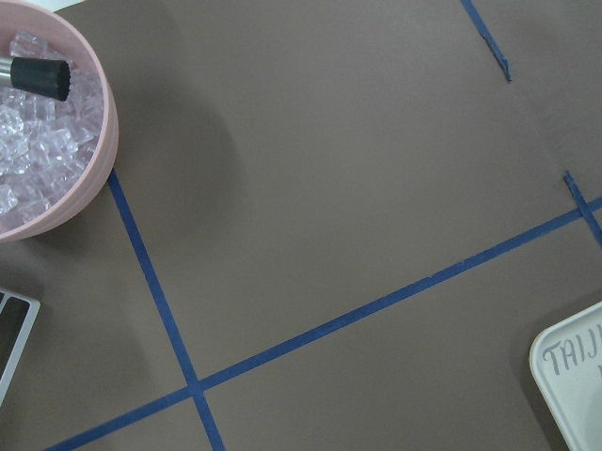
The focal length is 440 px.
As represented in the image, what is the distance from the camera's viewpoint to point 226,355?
387mm

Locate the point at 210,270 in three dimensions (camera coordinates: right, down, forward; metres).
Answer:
(-0.083, 0.038, 0.398)

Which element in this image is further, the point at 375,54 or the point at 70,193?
the point at 375,54

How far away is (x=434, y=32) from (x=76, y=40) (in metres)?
0.333

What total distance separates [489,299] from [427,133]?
0.546 feet

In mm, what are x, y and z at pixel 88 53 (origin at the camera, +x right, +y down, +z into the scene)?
(-168, -138, 344)

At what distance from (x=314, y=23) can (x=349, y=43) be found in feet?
0.135

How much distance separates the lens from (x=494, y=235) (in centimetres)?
41.1

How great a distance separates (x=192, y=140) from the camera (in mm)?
417

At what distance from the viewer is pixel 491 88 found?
1.430ft

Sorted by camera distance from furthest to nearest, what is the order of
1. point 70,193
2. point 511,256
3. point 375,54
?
point 375,54, point 511,256, point 70,193

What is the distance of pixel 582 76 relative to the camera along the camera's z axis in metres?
0.441

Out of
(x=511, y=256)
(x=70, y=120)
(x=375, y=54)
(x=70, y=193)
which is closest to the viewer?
(x=70, y=193)

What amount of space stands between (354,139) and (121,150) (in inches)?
8.69

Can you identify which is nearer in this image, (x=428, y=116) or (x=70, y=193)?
(x=70, y=193)

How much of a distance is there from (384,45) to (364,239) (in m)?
0.198

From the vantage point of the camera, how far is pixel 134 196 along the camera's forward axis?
1.332 ft

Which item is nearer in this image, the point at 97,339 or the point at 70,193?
the point at 70,193

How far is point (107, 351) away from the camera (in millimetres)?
385

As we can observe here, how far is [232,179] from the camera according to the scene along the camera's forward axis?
0.411 metres

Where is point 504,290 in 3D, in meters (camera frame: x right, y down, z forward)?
(0.187, 0.058, 0.403)

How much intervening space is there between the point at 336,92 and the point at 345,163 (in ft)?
0.237

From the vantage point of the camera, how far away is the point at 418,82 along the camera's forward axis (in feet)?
1.424
